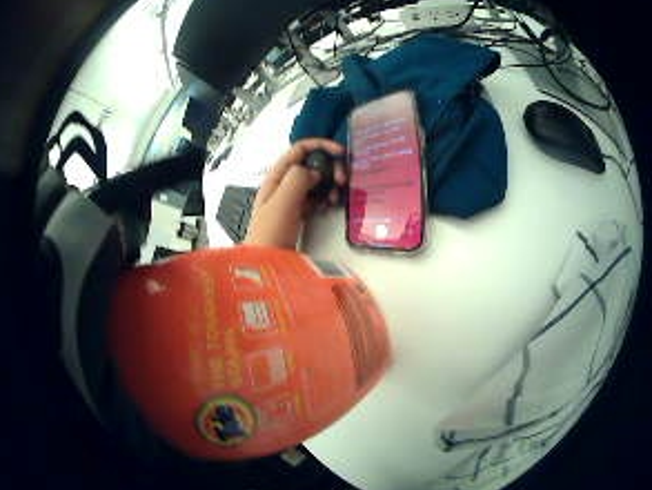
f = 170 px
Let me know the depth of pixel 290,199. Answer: Approximately 13.9 centimetres
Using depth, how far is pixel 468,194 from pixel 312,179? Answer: Approximately 13.0 centimetres
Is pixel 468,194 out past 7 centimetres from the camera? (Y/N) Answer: Y
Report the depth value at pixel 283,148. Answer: Approximately 26.3 centimetres
